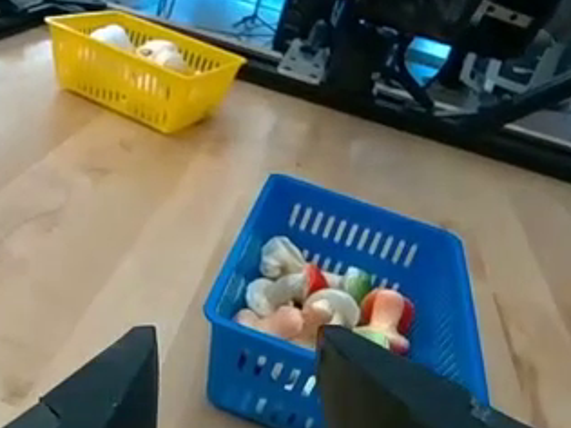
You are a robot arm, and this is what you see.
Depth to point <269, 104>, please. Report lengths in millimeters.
That's 653 mm.
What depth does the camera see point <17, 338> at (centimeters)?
I'd say 25.2 cm.
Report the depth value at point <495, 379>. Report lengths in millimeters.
Around 345 mm.
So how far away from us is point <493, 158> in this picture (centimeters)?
71.0 cm.
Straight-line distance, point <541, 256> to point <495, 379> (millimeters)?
My estimate is 197 mm.
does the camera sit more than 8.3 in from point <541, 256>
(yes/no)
yes
